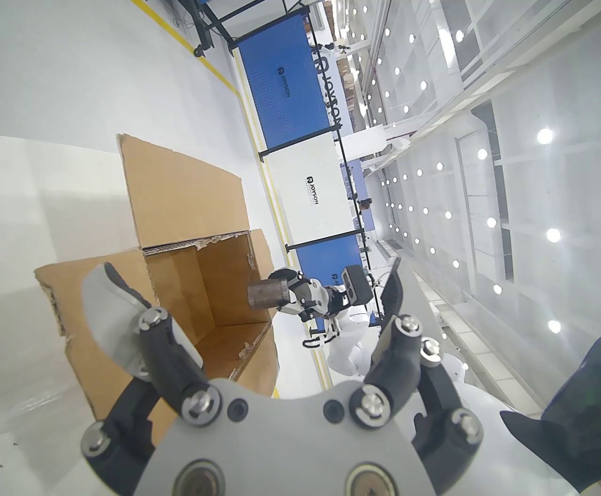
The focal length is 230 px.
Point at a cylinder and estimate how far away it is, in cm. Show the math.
Pixel: (268, 293)
Opposite edges: (248, 296), (288, 290)
Size in the image = √((288 − 248)² + (296 − 290)²) = 40 px
Real size ≈ 7.0 cm
Depth = focal length × real size ÷ size in the image = 230 × 7.0 ÷ 40 = 40.2 cm
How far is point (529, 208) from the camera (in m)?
3.706
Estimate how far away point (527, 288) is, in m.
4.032
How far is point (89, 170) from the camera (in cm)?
34.5
